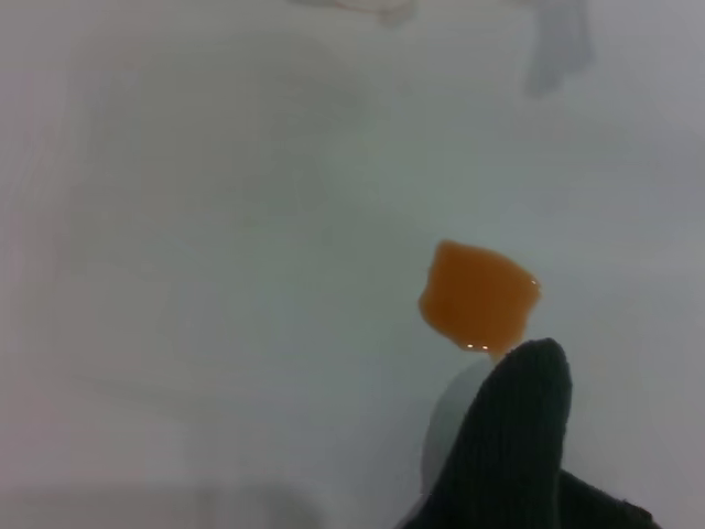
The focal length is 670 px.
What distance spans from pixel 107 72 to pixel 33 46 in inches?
1.14

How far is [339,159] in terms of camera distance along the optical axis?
249 millimetres

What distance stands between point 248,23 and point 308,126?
0.174 feet

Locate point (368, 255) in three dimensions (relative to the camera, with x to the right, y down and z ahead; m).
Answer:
(0.008, -0.004, 0.234)

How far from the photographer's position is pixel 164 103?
0.25 metres

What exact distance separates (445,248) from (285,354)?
2.72 inches

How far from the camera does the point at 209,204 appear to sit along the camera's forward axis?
0.23m

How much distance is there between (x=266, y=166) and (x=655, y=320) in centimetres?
14.9

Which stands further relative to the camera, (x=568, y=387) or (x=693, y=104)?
(x=693, y=104)

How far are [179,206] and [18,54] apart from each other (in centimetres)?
8.7

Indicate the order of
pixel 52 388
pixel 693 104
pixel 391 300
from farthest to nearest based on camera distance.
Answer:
pixel 693 104, pixel 391 300, pixel 52 388

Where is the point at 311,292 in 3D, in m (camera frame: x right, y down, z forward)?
(-0.011, 0.008, 0.225)

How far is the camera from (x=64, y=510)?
0.19 m

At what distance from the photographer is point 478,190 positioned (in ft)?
0.82

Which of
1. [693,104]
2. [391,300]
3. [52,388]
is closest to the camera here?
[52,388]

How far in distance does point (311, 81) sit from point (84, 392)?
141 mm

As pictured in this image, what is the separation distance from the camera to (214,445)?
0.20 meters

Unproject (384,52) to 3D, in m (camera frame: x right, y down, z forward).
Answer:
(0.016, -0.087, 0.273)

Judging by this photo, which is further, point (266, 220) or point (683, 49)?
point (683, 49)

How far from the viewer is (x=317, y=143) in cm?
25.0

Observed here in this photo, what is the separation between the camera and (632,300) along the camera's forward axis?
240mm

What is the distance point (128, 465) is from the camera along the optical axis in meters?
0.20
